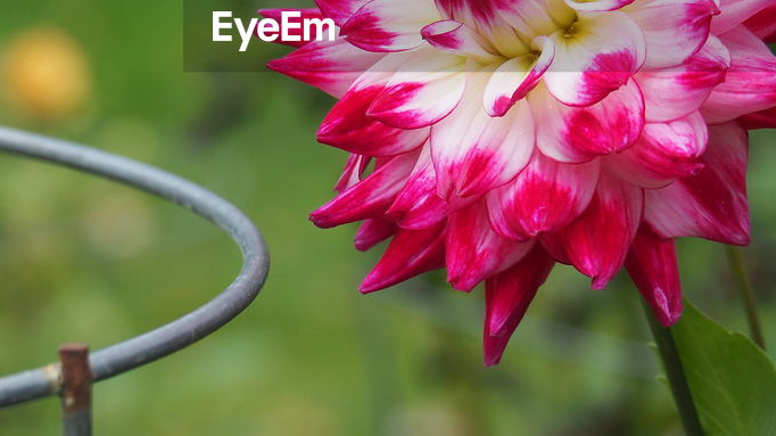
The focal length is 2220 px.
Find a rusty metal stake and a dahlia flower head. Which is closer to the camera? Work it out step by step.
Rusty metal stake: at (75, 389), depth ≈ 46.9 cm
Dahlia flower head: at (563, 32), depth ≈ 52.1 cm
Depths: 46.9 < 52.1
Closer to the camera: rusty metal stake
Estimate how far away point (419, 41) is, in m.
0.524
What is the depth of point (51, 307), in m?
1.407
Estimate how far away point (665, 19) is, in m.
0.502
